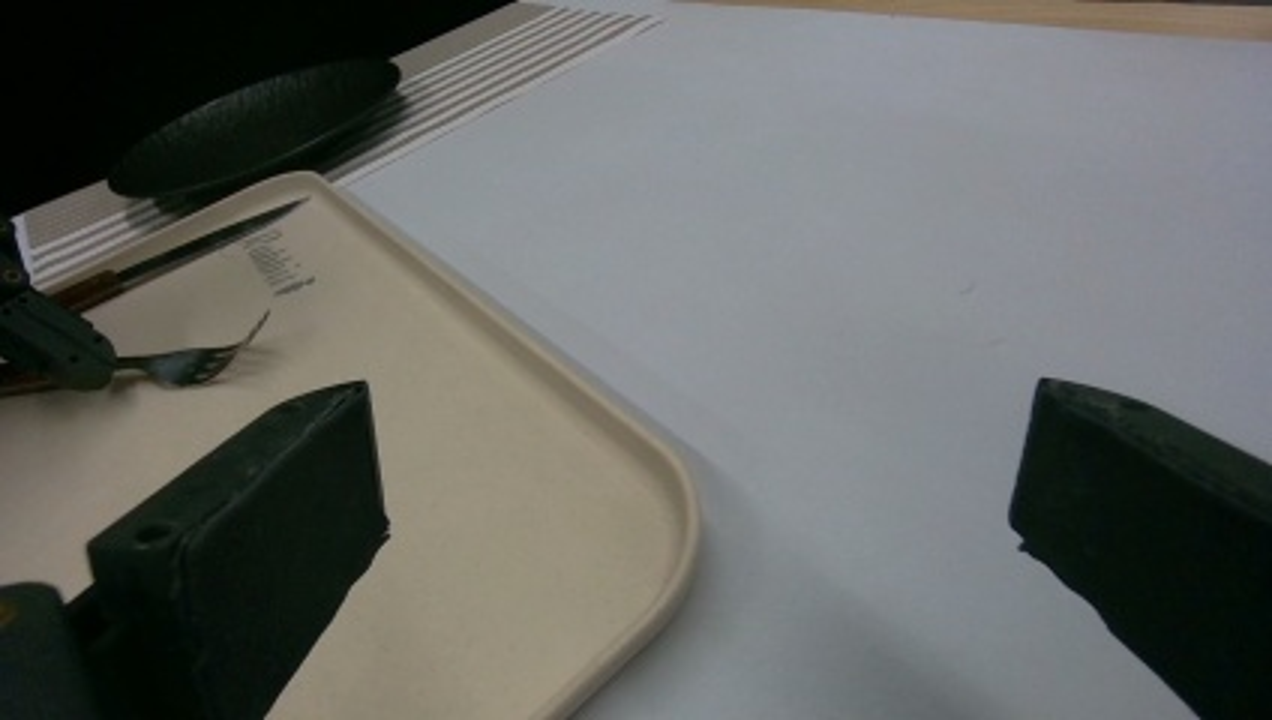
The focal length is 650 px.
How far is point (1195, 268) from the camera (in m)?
0.195
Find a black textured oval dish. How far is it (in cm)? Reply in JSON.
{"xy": [250, 136], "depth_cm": 48.2}
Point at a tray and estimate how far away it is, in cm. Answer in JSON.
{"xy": [523, 586], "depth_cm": 16.0}
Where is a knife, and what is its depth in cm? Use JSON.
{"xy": [103, 286], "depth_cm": 34.0}
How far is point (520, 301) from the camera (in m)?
0.258
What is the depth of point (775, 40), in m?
0.424
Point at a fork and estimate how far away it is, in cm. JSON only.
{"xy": [178, 367], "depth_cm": 26.5}
